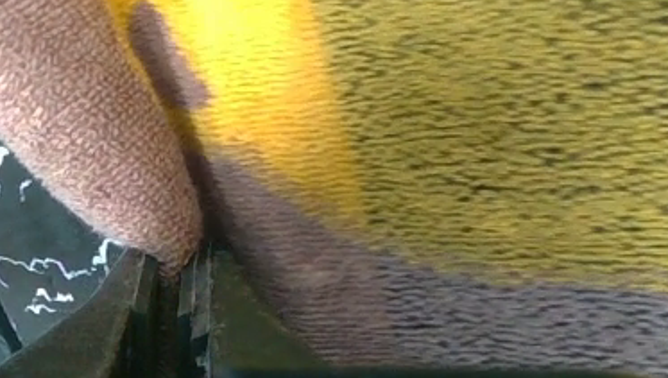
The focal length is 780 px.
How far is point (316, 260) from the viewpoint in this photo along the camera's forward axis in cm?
13.1

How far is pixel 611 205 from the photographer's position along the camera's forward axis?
4.01 inches

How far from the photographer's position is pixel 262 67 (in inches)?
4.81

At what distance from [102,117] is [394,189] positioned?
49 millimetres

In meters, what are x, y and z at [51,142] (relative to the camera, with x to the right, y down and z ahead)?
(-0.047, -0.008, 0.123)

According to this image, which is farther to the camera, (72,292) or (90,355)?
(72,292)

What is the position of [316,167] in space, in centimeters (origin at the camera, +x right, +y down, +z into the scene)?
(-0.3, -0.3, 12.3)

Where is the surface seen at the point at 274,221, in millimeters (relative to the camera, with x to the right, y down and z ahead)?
(-10, 5, 132)

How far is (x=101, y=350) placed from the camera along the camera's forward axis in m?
0.086

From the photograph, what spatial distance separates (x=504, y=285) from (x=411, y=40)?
3.7 centimetres

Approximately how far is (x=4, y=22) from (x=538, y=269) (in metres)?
0.087

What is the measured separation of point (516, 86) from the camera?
102 millimetres

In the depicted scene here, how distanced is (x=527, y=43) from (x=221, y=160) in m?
0.057

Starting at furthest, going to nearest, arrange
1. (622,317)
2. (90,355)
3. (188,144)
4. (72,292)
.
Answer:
(72,292) → (188,144) → (622,317) → (90,355)

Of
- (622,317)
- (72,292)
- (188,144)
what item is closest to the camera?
(622,317)

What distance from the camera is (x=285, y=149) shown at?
0.126 metres

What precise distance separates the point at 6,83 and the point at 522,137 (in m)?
0.078

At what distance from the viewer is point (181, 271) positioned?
13.5cm

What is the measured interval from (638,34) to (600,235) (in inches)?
1.02

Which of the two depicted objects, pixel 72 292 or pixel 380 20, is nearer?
pixel 380 20

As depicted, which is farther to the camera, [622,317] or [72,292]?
[72,292]

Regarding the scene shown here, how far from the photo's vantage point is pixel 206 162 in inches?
5.35

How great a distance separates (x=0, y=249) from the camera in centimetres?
22.3
